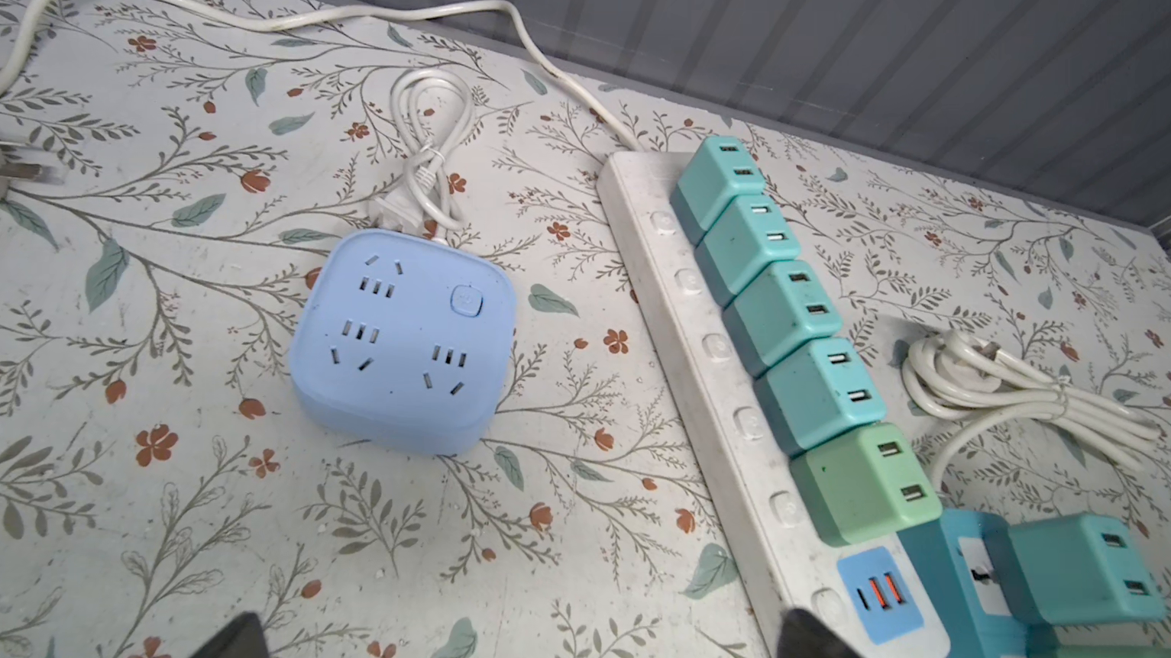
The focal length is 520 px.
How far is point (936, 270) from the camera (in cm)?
41.8
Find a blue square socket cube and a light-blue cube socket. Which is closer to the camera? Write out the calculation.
Blue square socket cube: at (782, 311), depth ≈ 25.7 cm
Light-blue cube socket: at (721, 173), depth ≈ 28.7 cm
Depths: 25.7 < 28.7
Closer: blue square socket cube
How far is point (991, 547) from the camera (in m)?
0.266
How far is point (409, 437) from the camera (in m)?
0.233
